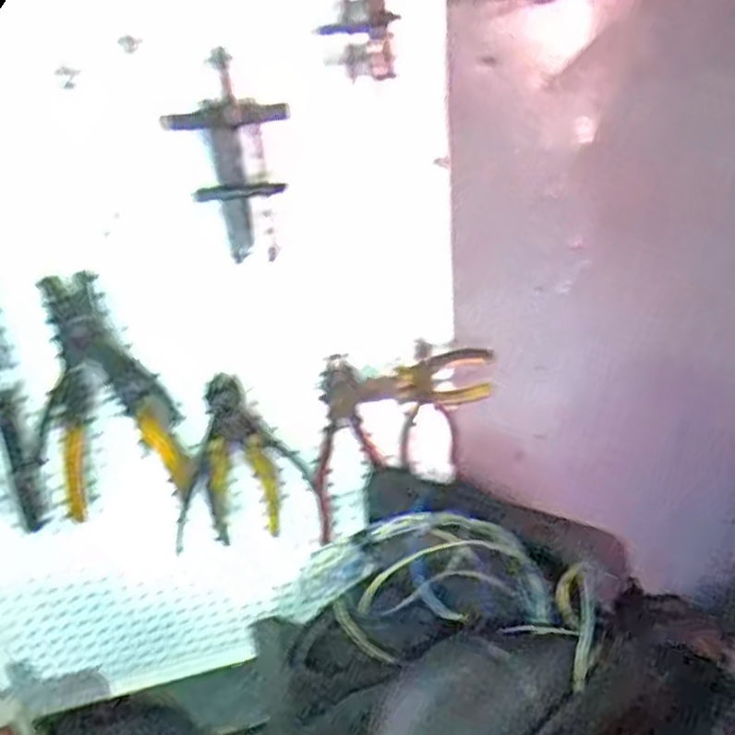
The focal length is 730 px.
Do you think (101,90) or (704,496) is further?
(704,496)

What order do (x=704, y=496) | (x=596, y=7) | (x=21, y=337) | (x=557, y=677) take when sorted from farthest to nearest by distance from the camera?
1. (x=704, y=496)
2. (x=596, y=7)
3. (x=21, y=337)
4. (x=557, y=677)

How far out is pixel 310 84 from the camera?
1.980ft

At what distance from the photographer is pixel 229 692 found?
2.837 feet

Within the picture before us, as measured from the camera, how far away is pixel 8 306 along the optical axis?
1.940 ft

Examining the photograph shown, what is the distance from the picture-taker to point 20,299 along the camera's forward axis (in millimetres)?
592

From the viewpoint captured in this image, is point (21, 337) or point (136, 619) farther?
point (136, 619)

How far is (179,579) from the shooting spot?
759mm

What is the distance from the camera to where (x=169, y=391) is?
2.145ft

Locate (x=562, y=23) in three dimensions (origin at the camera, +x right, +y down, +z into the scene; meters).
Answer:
(0.191, -0.337, 0.718)

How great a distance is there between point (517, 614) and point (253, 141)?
48.6cm

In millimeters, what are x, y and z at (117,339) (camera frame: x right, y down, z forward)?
(-213, -24, 626)

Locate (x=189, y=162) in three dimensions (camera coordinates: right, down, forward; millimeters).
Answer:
(-139, -160, 575)

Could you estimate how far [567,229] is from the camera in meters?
0.74

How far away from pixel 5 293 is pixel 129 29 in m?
0.23

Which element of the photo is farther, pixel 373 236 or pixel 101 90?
pixel 373 236

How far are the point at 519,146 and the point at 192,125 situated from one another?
12.31 inches

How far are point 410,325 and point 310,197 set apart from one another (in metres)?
0.15

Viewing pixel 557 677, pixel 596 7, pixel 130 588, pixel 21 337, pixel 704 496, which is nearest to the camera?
pixel 557 677

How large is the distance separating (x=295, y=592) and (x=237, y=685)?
15.4 centimetres

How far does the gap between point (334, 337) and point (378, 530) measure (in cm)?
17.9

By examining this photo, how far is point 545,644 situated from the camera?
0.55 meters

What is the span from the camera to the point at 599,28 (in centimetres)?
69.5
